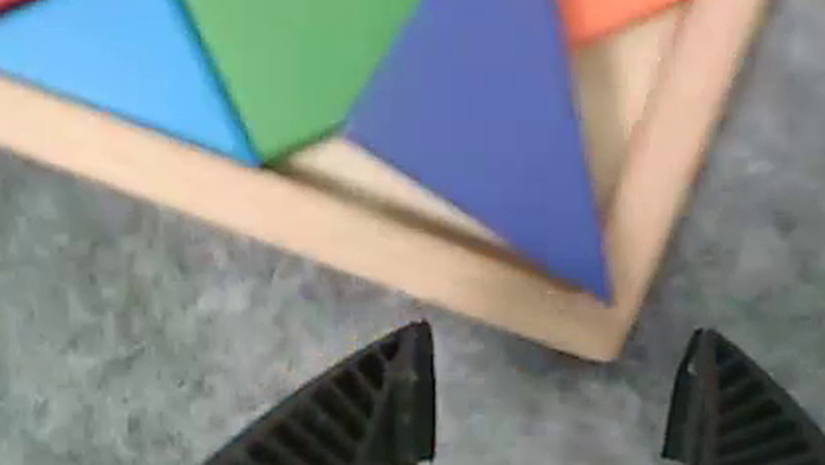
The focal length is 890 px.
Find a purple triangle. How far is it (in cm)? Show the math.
Position in the image: (475, 99)
Opposite edges: (350, 112), (571, 72)
Apparent size = sqrt((571 - 350)**2 + (112 - 72)**2) = 225 px
Physical size ~ 3.3 cm
Depth = focal length * physical size / apparent size = 890 * 3.3 / 225 = 13.1 cm
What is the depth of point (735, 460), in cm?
9.9
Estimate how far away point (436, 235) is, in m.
0.145
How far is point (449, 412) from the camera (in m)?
0.155
